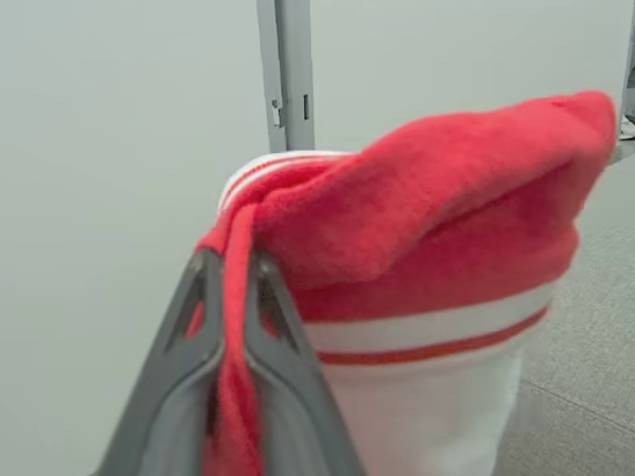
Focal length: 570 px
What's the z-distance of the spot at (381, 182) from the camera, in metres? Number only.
0.101
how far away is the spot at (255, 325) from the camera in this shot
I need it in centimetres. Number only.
8.5
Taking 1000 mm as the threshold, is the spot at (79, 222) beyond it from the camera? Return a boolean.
False
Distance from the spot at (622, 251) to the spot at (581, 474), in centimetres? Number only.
24.8
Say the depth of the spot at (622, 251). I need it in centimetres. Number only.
59.4
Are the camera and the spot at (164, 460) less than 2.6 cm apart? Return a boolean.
False
